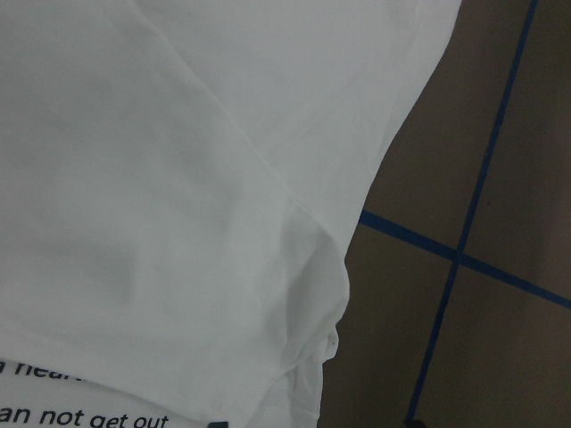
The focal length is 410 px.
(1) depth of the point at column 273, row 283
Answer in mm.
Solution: 249
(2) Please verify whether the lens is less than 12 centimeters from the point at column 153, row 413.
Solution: No
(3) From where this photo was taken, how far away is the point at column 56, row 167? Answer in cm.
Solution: 18.0
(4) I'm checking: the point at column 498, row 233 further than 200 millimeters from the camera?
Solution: Yes
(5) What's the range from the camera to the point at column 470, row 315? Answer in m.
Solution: 0.386
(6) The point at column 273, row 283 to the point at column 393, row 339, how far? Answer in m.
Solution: 0.135
